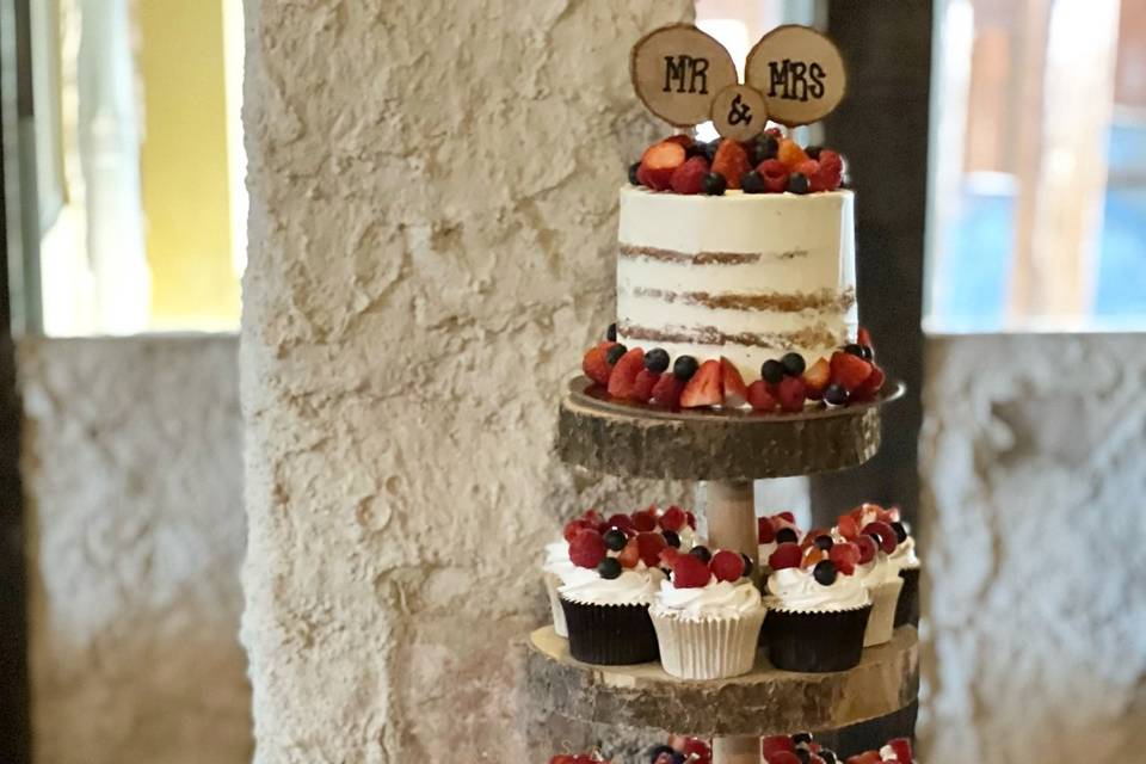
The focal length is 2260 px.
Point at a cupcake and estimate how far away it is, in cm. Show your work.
Position in the image: (815, 609)
Endpoints: (813, 544), (815, 671)
Apparent size = √((815 - 813)² + (671 - 544)²) = 127 px
Physical size ≈ 8.2 cm
Depth = focal length × physical size / apparent size = 2260 × 8.2 / 127 = 145.9 cm
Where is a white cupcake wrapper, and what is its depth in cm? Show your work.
Position in the image: (708, 645)
Endpoints: (660, 647), (758, 640)
Apparent size = √((758 - 660)² + (647 - 640)²) = 98 px
Physical size ≈ 6.3 cm
Depth = focal length × physical size / apparent size = 2260 × 6.3 / 98 = 145.3 cm
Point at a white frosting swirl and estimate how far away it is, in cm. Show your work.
Position in the image: (612, 587)
Endpoints: (558, 590), (659, 584)
Apparent size = √((659 - 558)² + (590 - 584)²) = 101 px
Physical size ≈ 6.6 cm
Depth = focal length × physical size / apparent size = 2260 × 6.6 / 101 = 147.7 cm
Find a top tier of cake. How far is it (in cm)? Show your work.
Position in the image: (737, 275)
Endpoints: (617, 270), (854, 277)
Apparent size = √((854 - 617)² + (277 - 270)²) = 237 px
Physical size ≈ 14.9 cm
Depth = focal length × physical size / apparent size = 2260 × 14.9 / 237 = 142.1 cm
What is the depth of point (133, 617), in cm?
184.9
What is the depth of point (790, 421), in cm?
140.2
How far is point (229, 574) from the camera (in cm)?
184.7
